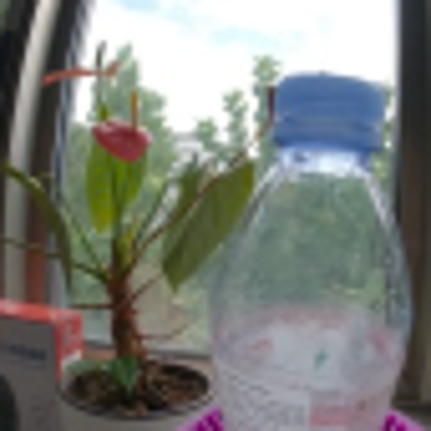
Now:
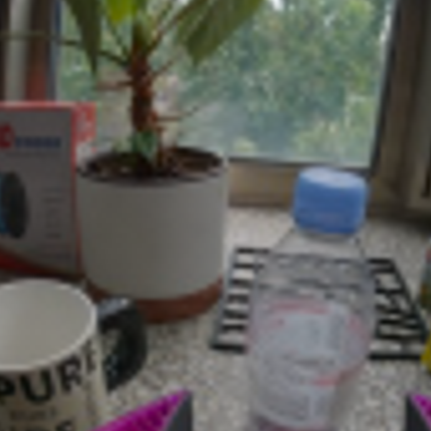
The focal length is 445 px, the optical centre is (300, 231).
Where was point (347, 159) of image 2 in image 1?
[355, 351]
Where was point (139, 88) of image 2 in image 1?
[118, 312]
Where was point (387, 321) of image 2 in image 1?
out of view
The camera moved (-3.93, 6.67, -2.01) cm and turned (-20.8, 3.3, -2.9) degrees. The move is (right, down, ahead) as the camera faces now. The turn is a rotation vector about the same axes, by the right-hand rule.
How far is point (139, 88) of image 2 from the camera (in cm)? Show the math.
Same point in image 1: (118, 312)
Lens distortion: too large to triangulate
Depth by eye ≈ 42.5 cm
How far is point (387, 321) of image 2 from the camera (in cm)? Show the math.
Same point in image 1: out of view, so can't triangulate
Depth by eye ≈ 49.4 cm
